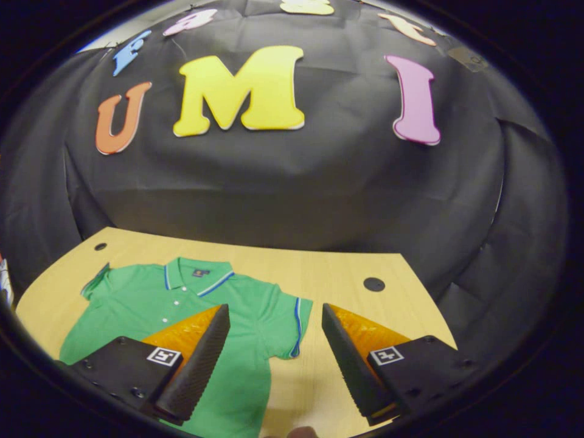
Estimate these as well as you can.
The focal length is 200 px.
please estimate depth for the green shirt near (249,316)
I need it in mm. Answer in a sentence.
Its depth is about 307 millimetres.
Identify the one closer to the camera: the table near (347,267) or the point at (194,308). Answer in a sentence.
The point at (194,308) is closest.
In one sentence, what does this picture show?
A green polo shirt lies on a light wooden table in front of a gripper's two jaws, with colorful letters on a black backdrop behind it.
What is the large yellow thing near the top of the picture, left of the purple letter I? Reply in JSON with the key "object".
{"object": "letter M"}
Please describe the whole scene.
A wide-angle view shows a light wood table with a green short-sleeved polo shirt spread out on its left side, and the two black and orange jaws of a gripper reaching in from the bottom. Behind the table hangs a black sheet decorated with large colorful letters, including an orange U, a yellow M and a purple I. The edges of the picture are dark and rounded.
